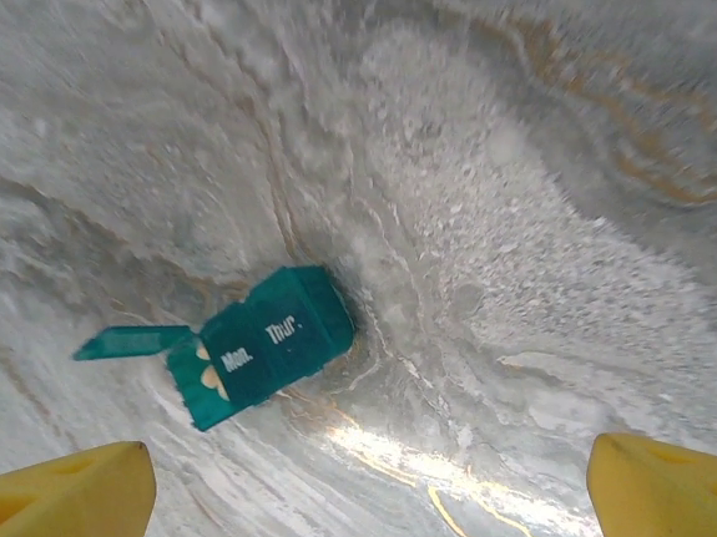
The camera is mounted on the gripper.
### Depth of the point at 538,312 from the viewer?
0.164 metres

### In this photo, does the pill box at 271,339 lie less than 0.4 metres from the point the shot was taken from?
yes

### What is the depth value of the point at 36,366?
0.306 metres

